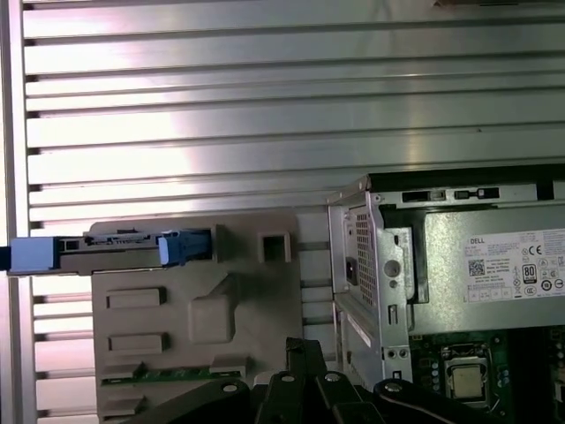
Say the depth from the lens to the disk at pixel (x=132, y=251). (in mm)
It's about 218 mm away.
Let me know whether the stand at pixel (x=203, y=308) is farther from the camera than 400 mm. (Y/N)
N
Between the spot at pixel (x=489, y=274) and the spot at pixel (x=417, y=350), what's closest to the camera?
The spot at pixel (x=489, y=274) is closest.
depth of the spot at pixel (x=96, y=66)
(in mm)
Its depth is about 378 mm.
